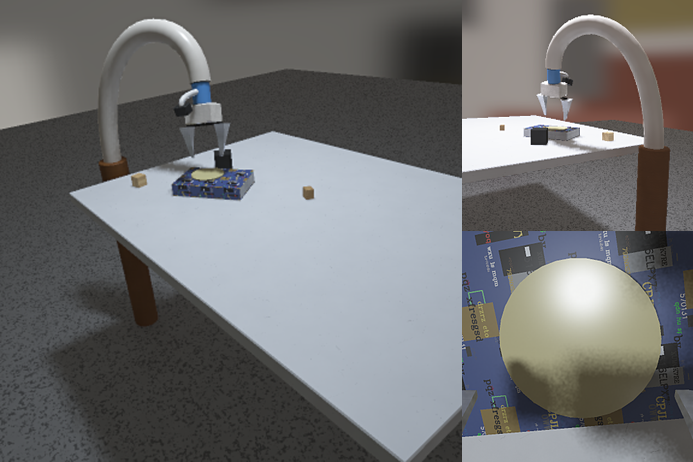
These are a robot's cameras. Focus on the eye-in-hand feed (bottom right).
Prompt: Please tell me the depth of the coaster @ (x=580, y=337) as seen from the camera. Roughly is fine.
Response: 17 centimeters

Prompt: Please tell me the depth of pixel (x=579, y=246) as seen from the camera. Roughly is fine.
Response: 16 centimeters

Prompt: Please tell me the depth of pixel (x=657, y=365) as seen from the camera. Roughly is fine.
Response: 17 centimeters

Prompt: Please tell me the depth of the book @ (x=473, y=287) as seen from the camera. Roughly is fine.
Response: 18 centimeters

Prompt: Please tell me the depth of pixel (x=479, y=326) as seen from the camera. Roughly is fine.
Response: 18 centimeters

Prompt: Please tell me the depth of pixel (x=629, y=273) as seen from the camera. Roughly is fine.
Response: 16 centimeters

